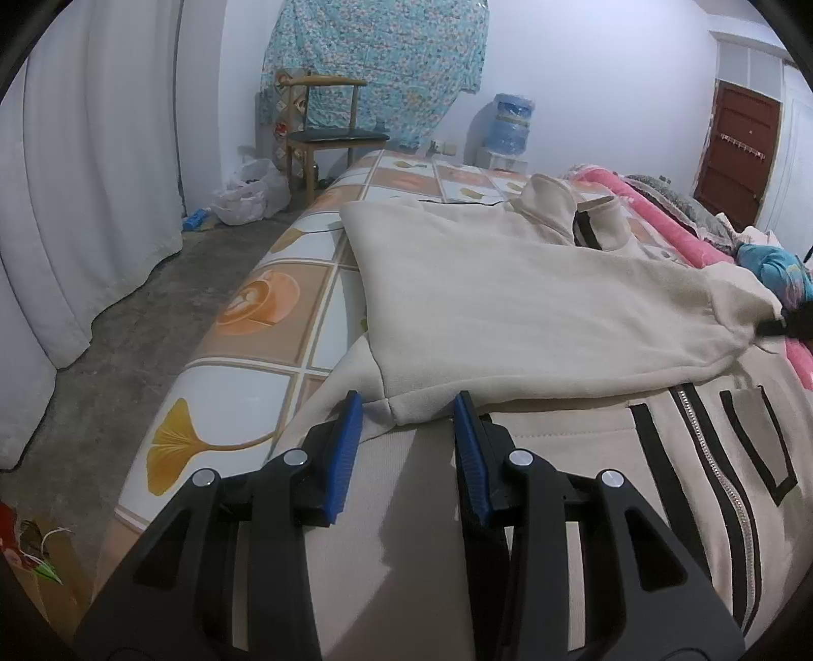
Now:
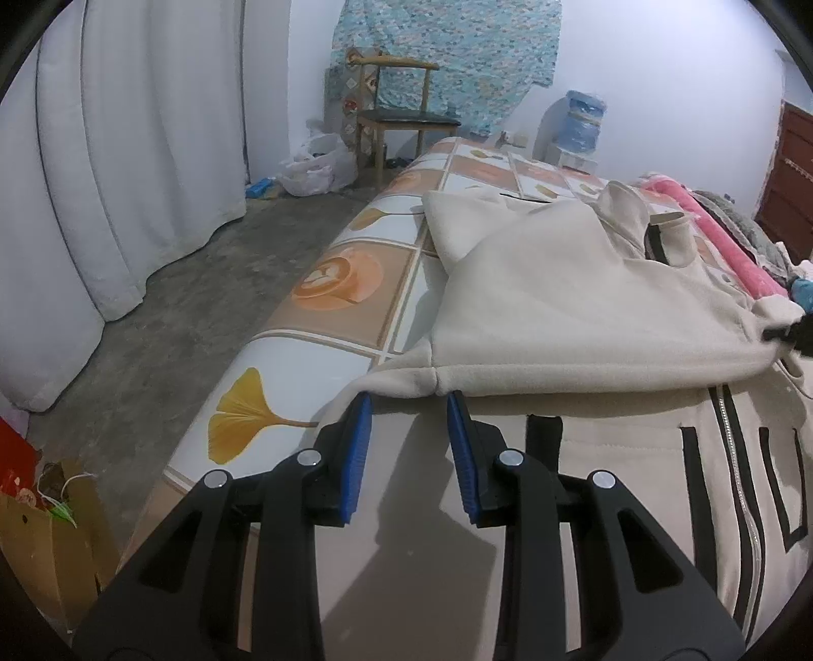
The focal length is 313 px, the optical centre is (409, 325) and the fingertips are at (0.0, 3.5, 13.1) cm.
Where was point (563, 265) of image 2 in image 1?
[489, 264]
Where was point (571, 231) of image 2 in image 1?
[494, 228]
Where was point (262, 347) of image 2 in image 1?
[190, 377]
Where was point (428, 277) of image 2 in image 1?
[345, 291]
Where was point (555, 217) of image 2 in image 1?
[475, 216]
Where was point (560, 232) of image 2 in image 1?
[482, 231]
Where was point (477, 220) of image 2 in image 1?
[394, 229]
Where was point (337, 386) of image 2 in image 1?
[258, 407]
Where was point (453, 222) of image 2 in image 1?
[369, 233]
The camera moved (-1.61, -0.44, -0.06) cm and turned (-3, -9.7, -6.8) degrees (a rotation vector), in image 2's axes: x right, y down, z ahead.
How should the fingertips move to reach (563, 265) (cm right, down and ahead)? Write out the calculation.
Same point in image 1: (489, 264)
Lens distortion: too large to triangulate
Depth by eye ~ 18.5 cm
Right of the camera ~ 10.1 cm
Down from the camera ~ -3.9 cm
Offset = (right, down, depth) - fingertips = (10.1, -3.9, 18.5) - (0.0, 3.5, 13.1) = (10.1, -7.4, 5.4) cm
If I closed now, would that point be between the fingertips? no
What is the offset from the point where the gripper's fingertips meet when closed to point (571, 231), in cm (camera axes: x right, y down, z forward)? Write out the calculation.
Same point in image 1: (494, 228)
Lens distortion: too large to triangulate
Depth by eye ~ 20.0 cm
Right of the camera ~ 11.9 cm
Down from the camera ~ -6.8 cm
Offset = (right, down, depth) - fingertips = (11.9, -6.8, 20.0) - (0.0, 3.5, 13.1) = (11.9, -10.3, 6.9) cm
If I closed now, would that point be between the fingertips? no
